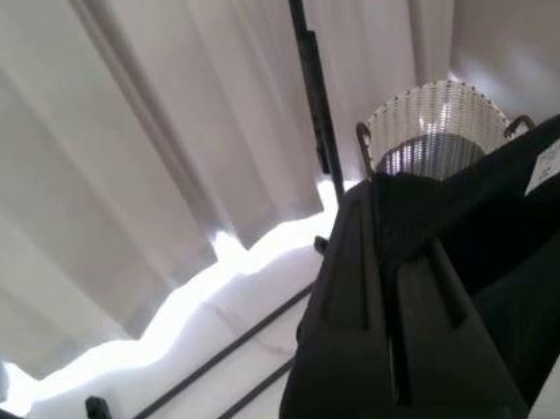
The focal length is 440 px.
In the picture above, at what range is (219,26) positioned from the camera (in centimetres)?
96.4

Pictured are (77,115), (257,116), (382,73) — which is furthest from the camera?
(382,73)

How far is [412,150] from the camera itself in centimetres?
114.8

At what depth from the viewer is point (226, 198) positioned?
4.023ft

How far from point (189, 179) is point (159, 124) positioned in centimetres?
17.1

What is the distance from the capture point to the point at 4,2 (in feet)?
2.55

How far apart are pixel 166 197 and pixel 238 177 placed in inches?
7.60

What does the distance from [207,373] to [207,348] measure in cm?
7.2

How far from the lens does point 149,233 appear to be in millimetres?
1155

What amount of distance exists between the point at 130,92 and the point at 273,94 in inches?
12.94

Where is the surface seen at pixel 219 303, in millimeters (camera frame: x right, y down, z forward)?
(-167, 269, 1287)

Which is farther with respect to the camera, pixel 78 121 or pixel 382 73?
pixel 382 73

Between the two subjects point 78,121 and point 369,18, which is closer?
point 78,121

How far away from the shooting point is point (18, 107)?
0.86m

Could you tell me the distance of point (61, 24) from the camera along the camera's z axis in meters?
0.84

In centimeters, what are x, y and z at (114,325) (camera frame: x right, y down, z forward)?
(-41.9, 29.8, 118.9)

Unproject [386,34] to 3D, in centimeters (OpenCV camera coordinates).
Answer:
(31.3, -51.4, 125.5)

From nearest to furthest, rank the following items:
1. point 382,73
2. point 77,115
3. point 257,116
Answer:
point 77,115 < point 257,116 < point 382,73

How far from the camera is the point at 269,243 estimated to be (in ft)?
4.51

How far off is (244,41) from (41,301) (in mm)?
761

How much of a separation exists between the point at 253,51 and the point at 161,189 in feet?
1.30

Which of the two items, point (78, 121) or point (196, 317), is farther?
point (196, 317)

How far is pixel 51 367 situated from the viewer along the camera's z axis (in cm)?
121.9
